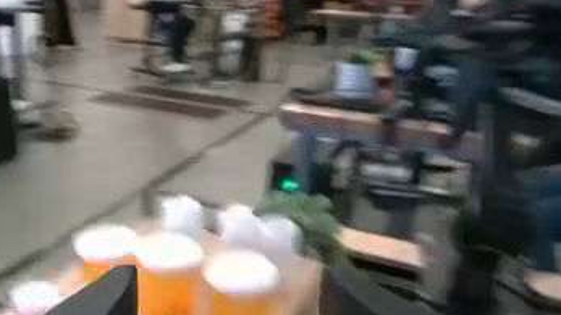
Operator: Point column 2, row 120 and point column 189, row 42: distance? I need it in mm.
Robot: about 2331 millimeters
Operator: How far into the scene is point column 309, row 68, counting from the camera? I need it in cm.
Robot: about 534.3 centimeters
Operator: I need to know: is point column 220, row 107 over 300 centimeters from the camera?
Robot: yes
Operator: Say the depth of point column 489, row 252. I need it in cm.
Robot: about 67.0 centimeters
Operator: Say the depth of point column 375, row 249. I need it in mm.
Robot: about 828 millimeters
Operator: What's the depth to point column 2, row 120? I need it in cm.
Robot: about 313.3 centimeters
